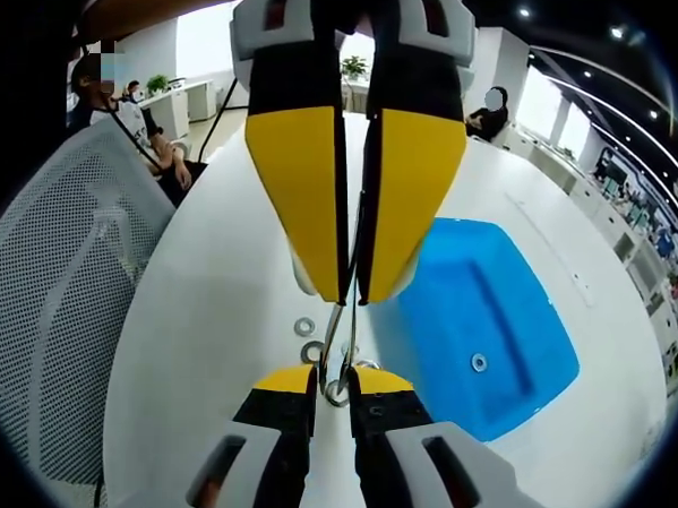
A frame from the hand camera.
Of pixel 200,252 and pixel 300,132, the more remote from the camera is pixel 200,252.
The distance between the camera and pixel 259,351 comes out to 14.7 centimetres.
The range from the camera to pixel 208,299 is 16.9 centimetres.
The straight-line distance between pixel 413,304 and pixel 259,351 is 12.3 centimetres.
Pixel 168,208 lies at roughly 23.6 centimetres from the camera.
Of pixel 413,304 and pixel 157,119, the one in front from the camera's view is pixel 413,304.
The distance separating pixel 208,299 and pixel 200,252 is roughly 5.7 centimetres.
